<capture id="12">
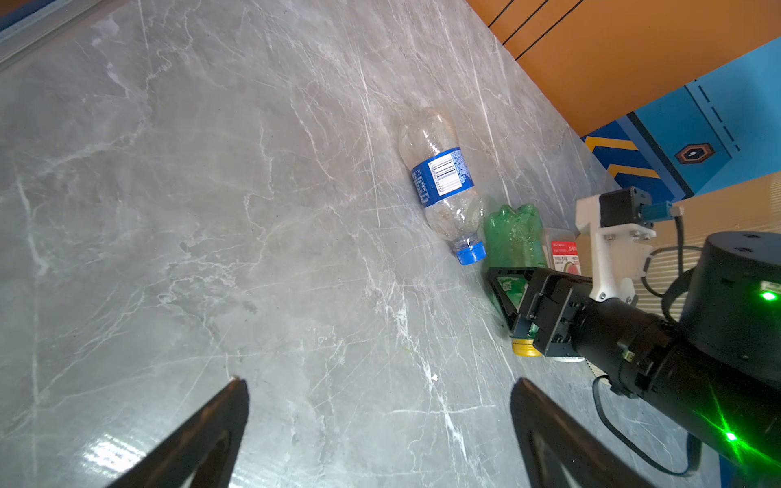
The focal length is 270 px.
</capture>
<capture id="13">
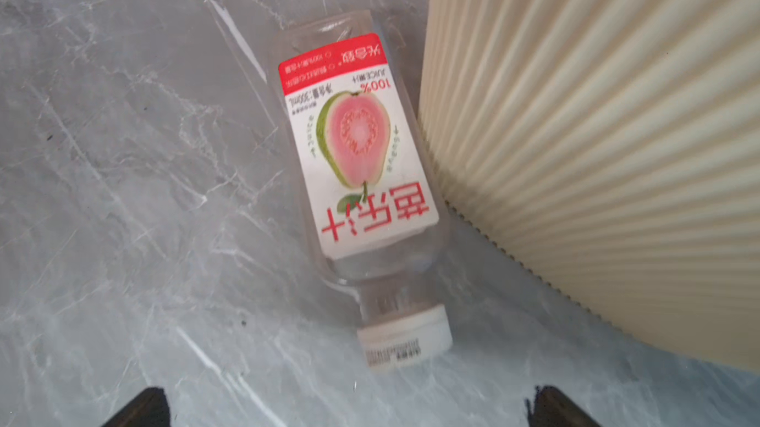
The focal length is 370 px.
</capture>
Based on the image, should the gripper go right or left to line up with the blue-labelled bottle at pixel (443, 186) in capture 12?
right
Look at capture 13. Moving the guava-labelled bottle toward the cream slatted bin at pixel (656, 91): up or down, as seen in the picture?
up
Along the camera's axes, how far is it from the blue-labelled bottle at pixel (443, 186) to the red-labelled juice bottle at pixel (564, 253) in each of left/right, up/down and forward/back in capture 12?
right 0.173 m, down 0.066 m and forward 0.078 m
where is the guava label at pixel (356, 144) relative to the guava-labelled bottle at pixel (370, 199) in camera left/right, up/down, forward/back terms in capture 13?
left 0.006 m, up 0.023 m and forward 0.006 m
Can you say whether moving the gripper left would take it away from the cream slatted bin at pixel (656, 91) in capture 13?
yes
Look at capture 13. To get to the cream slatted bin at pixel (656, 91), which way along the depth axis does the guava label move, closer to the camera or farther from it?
closer
